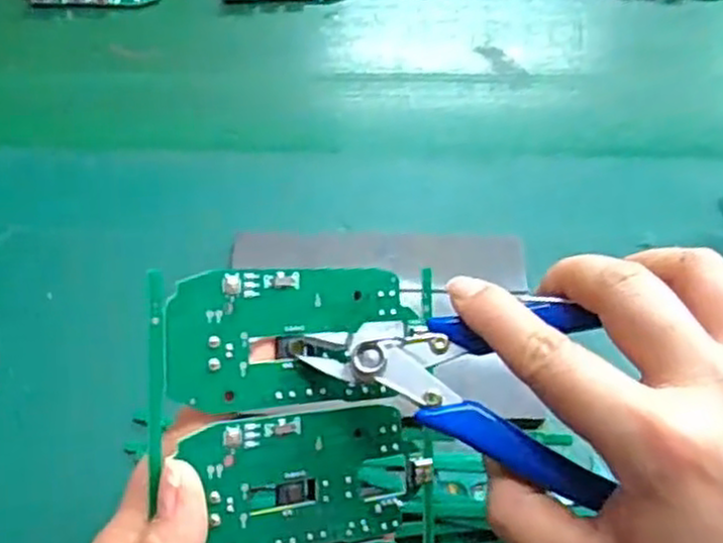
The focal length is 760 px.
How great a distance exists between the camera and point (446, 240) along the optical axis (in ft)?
1.33

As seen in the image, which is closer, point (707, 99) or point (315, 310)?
point (315, 310)

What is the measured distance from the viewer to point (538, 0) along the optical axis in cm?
51.5

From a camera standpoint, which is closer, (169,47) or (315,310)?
(315,310)

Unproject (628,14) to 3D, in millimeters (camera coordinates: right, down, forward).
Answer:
(179, -173, 516)

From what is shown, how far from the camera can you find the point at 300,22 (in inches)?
19.44

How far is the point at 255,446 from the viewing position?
0.807ft

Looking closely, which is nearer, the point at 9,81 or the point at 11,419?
the point at 11,419

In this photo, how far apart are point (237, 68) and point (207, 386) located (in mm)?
295

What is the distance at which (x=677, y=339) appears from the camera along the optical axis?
0.702 feet

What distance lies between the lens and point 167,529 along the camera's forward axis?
0.21 m

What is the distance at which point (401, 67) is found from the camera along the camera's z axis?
481 millimetres

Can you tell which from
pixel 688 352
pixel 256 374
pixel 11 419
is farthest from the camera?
pixel 11 419

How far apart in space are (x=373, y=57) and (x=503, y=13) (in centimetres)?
9.7

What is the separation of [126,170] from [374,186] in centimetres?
14.3

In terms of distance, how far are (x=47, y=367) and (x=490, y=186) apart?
259 millimetres

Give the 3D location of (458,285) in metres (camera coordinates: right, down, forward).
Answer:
(0.032, 0.004, 0.254)

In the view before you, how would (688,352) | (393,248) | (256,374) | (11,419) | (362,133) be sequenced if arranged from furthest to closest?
(362,133), (393,248), (11,419), (256,374), (688,352)

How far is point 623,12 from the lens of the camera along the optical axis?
0.52 meters

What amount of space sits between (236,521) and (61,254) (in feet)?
0.69

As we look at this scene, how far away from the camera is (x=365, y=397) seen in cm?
26.8

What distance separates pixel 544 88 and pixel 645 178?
0.273 ft

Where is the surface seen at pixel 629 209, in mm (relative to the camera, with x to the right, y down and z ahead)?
(148, -35, 430)
